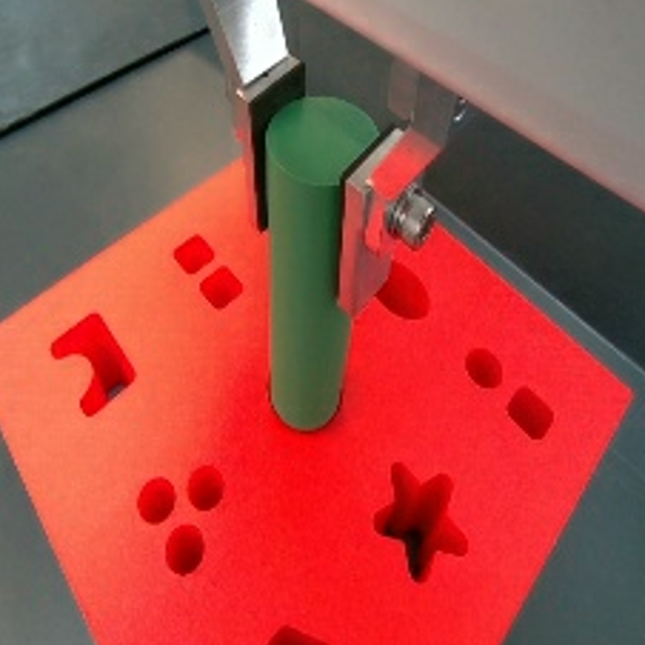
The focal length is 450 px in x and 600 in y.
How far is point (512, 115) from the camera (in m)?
0.070
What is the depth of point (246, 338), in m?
0.219
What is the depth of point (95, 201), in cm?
33.1
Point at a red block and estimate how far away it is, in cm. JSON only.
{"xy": [201, 540], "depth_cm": 17.8}
